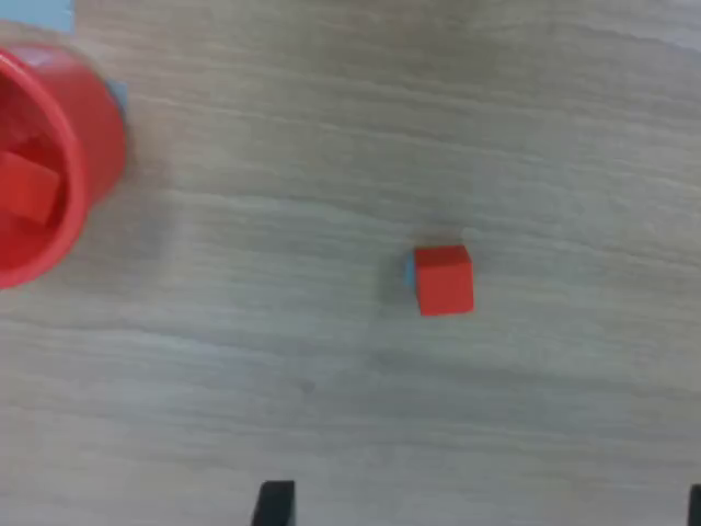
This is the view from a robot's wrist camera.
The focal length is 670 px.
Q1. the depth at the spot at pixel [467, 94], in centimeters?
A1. 30.3cm or so.

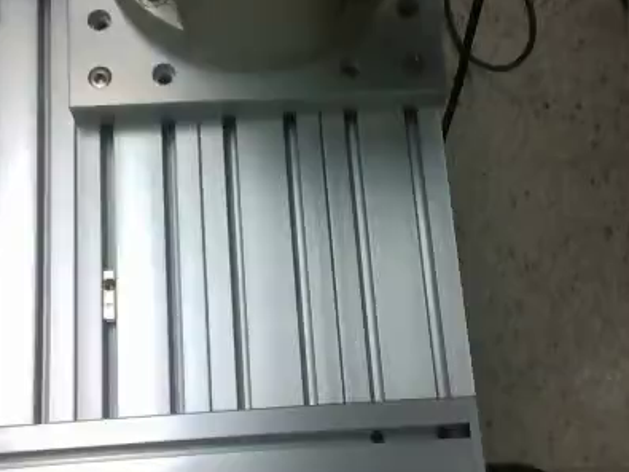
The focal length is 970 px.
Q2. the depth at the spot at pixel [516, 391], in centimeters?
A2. 123.1cm or so.

